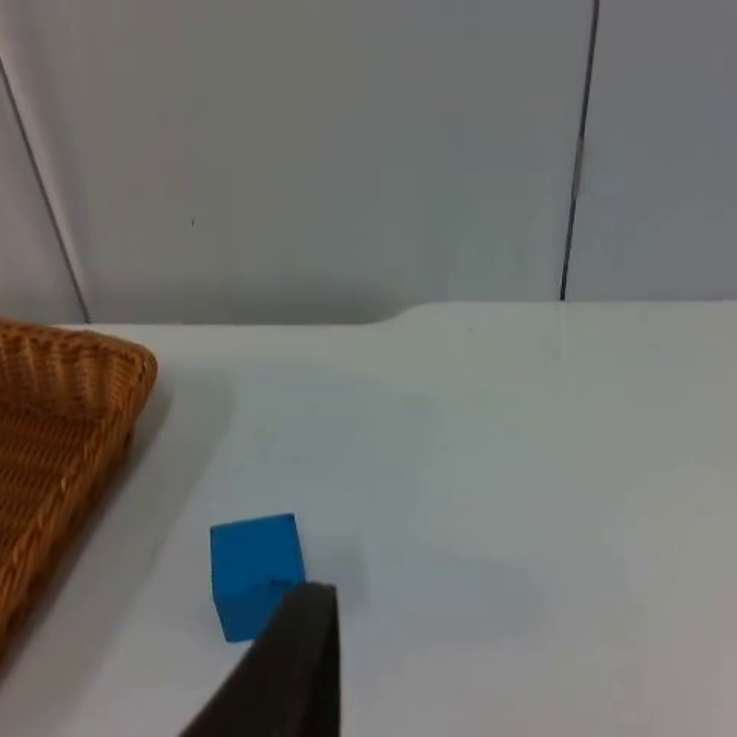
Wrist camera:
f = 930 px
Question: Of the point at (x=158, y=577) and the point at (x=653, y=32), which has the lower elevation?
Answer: The point at (x=158, y=577).

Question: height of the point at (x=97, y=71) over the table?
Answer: About 19.8 centimeters.

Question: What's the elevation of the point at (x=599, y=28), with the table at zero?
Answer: About 22.1 centimeters.

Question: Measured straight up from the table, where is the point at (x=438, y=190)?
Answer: About 10.4 centimeters.

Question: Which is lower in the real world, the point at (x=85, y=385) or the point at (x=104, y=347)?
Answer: The point at (x=85, y=385).

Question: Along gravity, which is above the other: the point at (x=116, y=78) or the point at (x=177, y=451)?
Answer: The point at (x=116, y=78).

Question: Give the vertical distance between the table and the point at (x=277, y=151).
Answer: About 13.6 centimeters.

